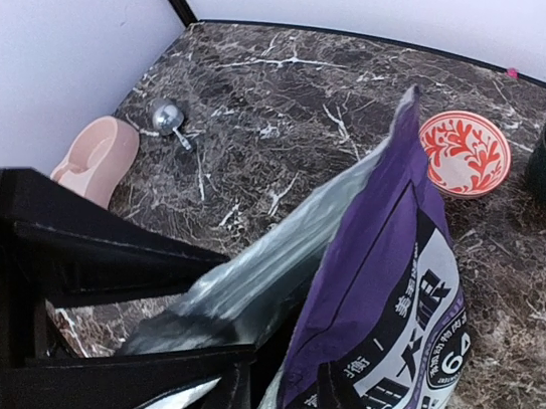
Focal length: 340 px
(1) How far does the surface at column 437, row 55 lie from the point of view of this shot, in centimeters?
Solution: 48.0 cm
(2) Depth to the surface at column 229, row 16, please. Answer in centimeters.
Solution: 72.9 cm
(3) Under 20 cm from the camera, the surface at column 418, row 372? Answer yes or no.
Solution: Yes
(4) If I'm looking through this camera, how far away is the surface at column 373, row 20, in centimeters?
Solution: 53.4 cm
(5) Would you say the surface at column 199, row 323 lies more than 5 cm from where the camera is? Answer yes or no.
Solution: Yes
